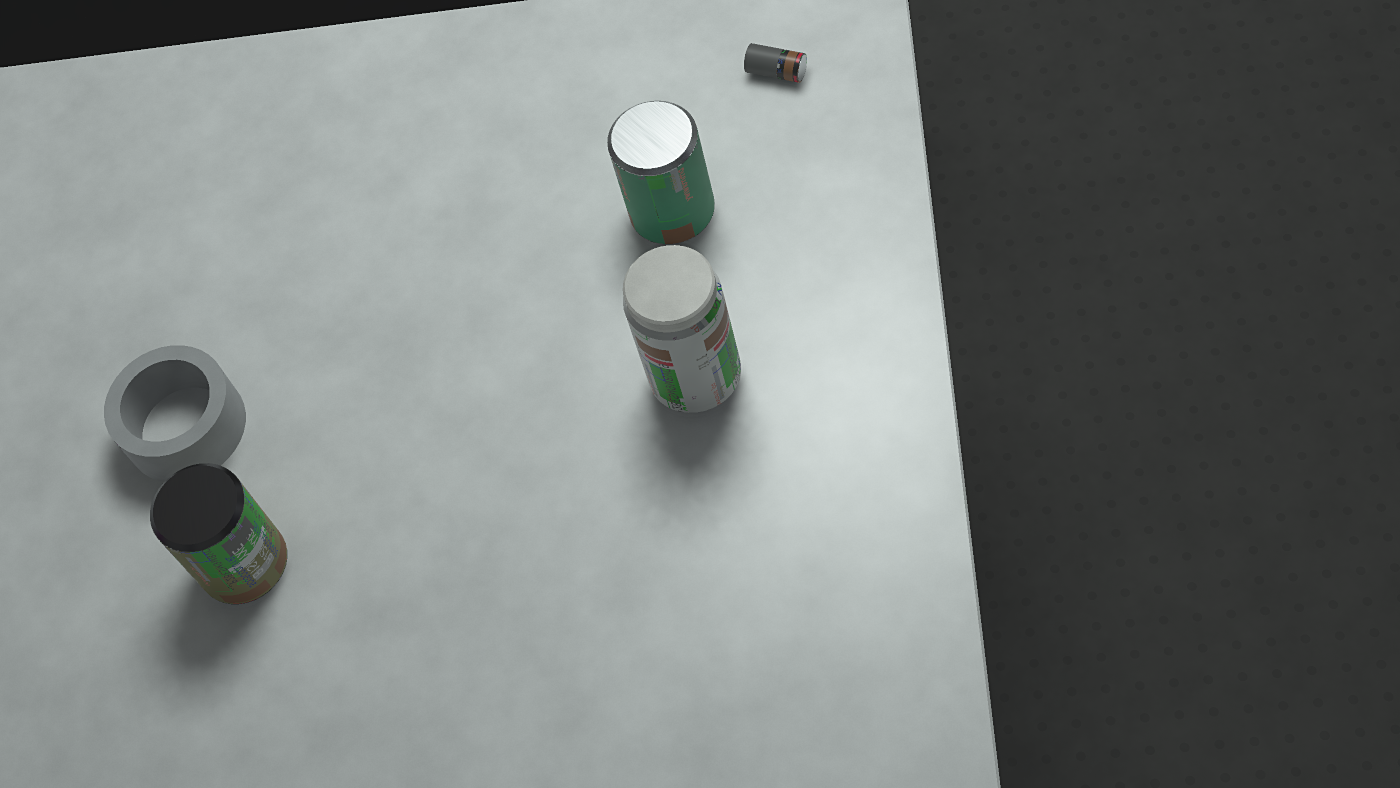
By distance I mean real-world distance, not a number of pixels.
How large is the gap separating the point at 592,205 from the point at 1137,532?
0.828 metres

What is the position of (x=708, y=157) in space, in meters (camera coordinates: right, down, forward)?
(0.007, -0.204, 1.734)

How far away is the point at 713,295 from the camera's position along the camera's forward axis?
1.504 metres

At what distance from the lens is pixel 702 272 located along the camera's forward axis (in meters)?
1.510

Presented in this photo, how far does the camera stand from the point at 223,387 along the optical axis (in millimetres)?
1634

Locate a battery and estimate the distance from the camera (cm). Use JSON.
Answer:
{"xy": [775, 62], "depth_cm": 174.3}

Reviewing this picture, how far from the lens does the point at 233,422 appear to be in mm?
1647

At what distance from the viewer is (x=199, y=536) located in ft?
4.918

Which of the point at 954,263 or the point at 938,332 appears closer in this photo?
the point at 938,332

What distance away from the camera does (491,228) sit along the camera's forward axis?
1731mm

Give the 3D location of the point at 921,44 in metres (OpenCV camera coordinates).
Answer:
(0.286, -0.452, 2.594)

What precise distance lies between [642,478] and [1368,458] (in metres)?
1.014

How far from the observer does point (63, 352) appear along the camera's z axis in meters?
1.733

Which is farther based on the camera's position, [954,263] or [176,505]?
[954,263]

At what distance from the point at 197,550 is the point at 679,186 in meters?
0.476

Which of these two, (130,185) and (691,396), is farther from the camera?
(130,185)

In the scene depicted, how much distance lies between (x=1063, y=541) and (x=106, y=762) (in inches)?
43.78

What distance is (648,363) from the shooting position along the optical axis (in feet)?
5.121
